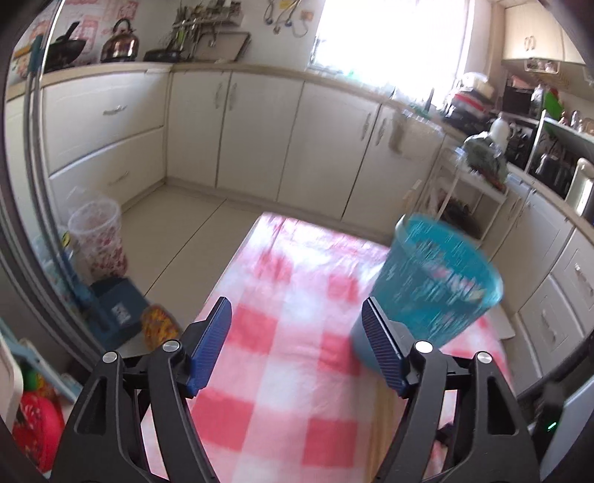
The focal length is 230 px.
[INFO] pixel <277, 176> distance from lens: 117.0 centimetres.
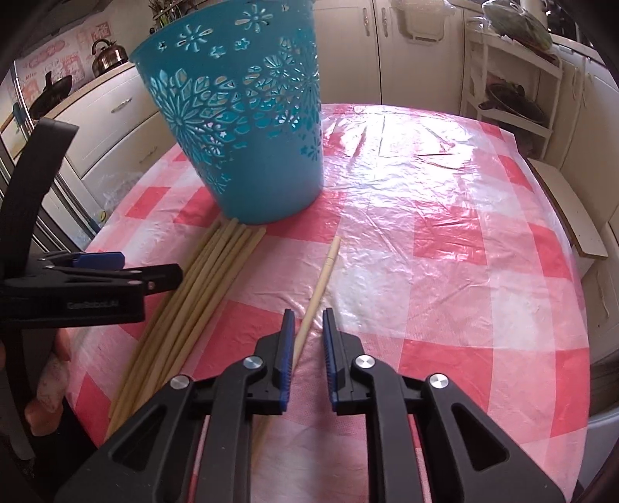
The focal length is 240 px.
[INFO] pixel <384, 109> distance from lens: 29.0 centimetres.
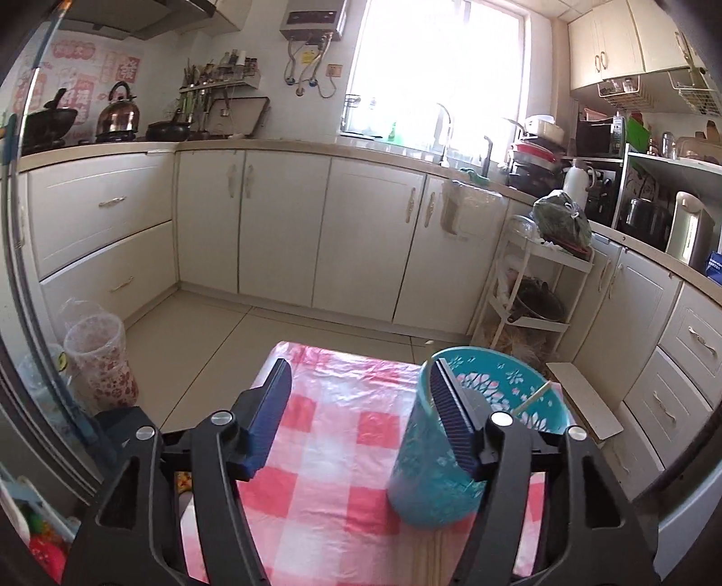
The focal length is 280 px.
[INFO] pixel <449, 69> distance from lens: 122.1 centimetres.
